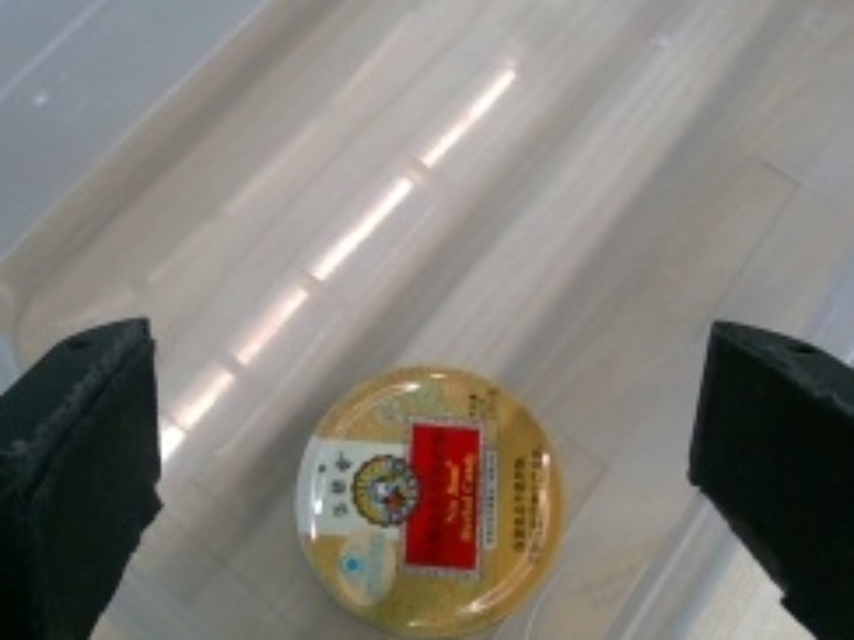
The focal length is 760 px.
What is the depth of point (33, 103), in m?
0.268
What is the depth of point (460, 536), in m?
0.194
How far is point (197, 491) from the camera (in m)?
0.223
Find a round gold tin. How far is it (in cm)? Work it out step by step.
Position in the image: (428, 498)
Endpoints: (430, 368), (430, 634)
Size in the image = 634 − 368 = 266 px
True size ≈ 6.7 cm
Distance = focal length × true size ÷ size in the image = 760 × 6.7 ÷ 266 = 19.1 cm
